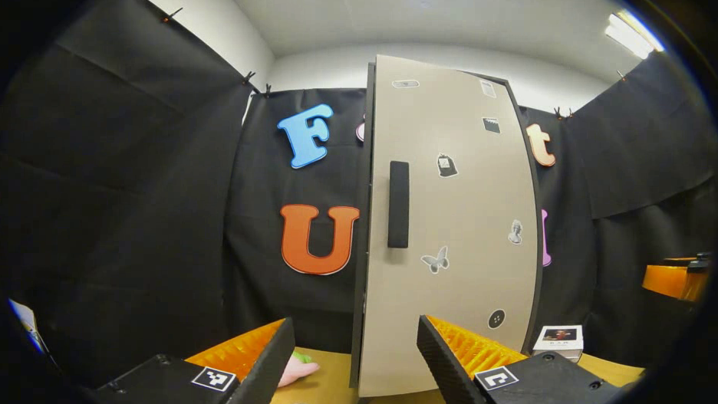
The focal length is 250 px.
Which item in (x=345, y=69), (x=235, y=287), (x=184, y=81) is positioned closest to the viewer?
(x=184, y=81)

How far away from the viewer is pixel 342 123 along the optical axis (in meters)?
1.091

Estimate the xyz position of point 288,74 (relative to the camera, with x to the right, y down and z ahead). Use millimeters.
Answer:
(-622, -1279, 1831)

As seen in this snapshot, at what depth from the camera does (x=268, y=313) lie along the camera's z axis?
0.875m

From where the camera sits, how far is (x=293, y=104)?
1147 mm

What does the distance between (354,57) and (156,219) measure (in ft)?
6.473

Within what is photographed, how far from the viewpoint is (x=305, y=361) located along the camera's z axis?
1.853 ft

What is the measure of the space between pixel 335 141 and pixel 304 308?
2.678ft

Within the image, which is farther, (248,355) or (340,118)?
(340,118)

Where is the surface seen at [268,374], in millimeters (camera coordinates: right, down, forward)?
(-43, 91, 81)

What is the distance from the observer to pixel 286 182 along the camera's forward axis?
101.8cm

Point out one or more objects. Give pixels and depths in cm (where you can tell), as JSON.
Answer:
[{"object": "pink soft toy", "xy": [297, 372], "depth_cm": 48.1}, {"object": "black handle", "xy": [397, 204]}, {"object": "grey cabinet door", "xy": [457, 241]}]

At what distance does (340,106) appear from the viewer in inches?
44.23

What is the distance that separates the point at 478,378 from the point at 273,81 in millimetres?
2333

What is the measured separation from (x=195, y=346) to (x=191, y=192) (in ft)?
2.403

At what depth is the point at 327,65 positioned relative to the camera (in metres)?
1.791

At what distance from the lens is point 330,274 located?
891 mm

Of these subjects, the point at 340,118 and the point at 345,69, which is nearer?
the point at 340,118
